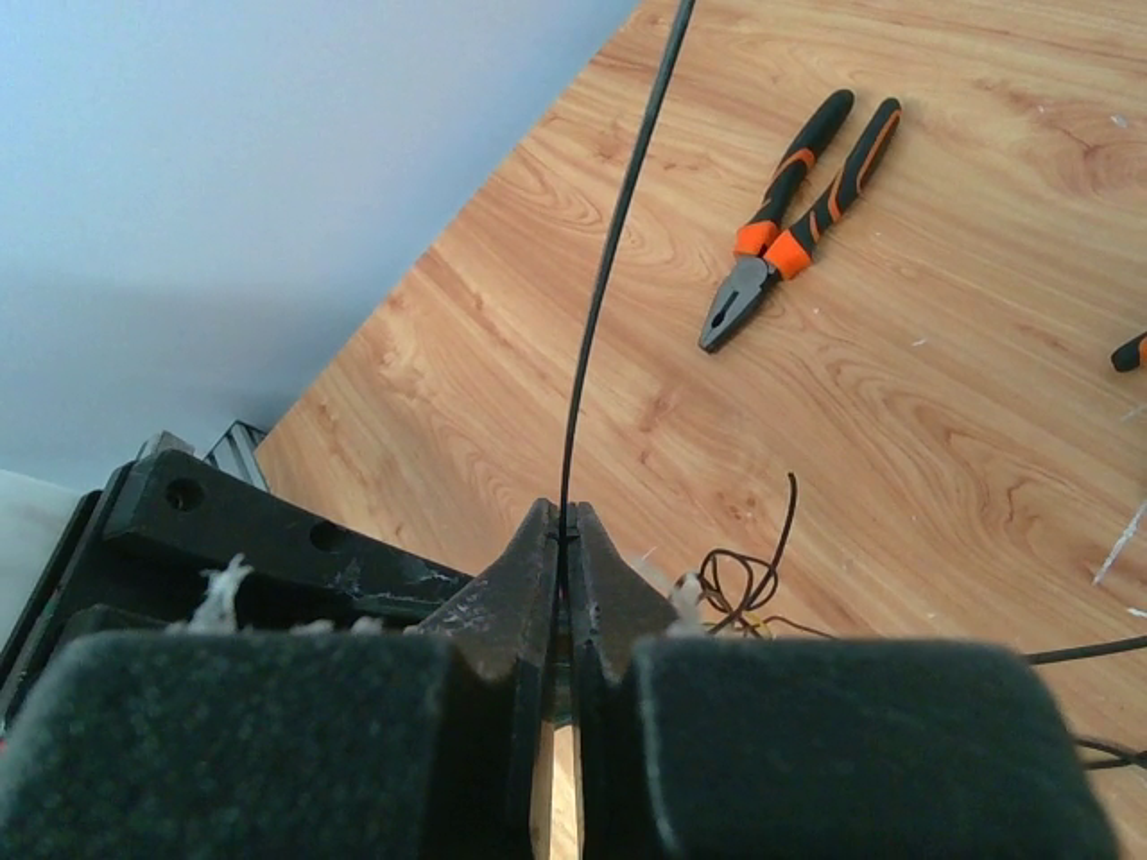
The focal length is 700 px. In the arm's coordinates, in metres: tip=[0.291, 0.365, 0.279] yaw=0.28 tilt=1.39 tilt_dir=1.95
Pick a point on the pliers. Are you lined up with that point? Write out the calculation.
Pliers: at (771, 255)
Where the gripper would land if it went straight down: (816, 680)
Offset right in the image ≈ 0.020 m, after correcting for the viewing angle (in raw pixels, the point is left of the landing spot)
Offset up in the image ≈ 0.250 m
Image right, in the arm's axes = (cos(yaw), sin(yaw)) = (cos(0.28), sin(0.28)) = (0.961, 0.276)
Image up, in the arm's axes = (-sin(yaw), cos(yaw)) = (-0.276, 0.961)
Move = offset right * image right + offset up * image up = 0.020 * (0.961, 0.276) + 0.250 * (-0.276, 0.961) = (-0.050, 0.246) m
Goal = tip + move = (0.291, 0.365) + (-0.050, 0.246) = (0.241, 0.611) m
Length of the move = sqrt((-0.050)^2 + 0.246^2) = 0.251 m
Lined up (within 0.02 m)? 0.251 >= 0.02, so no
